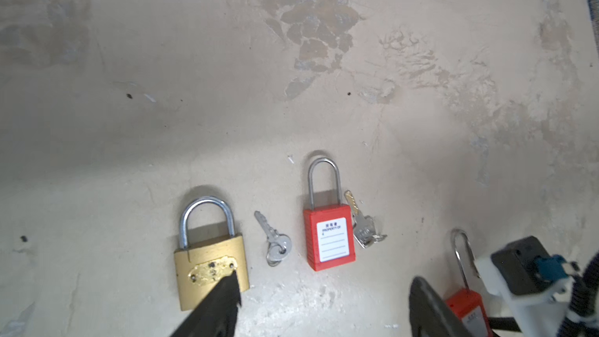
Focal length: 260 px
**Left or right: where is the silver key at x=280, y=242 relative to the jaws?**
Left

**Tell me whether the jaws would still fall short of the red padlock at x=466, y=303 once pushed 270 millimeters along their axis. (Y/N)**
N

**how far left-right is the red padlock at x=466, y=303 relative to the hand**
Right: 150 millimeters

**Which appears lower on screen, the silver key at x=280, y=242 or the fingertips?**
The fingertips

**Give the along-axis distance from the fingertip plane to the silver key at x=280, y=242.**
Approximately 106 millimeters

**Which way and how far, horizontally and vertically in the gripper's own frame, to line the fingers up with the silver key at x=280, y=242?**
Left: 36 millimeters, down: 86 millimeters

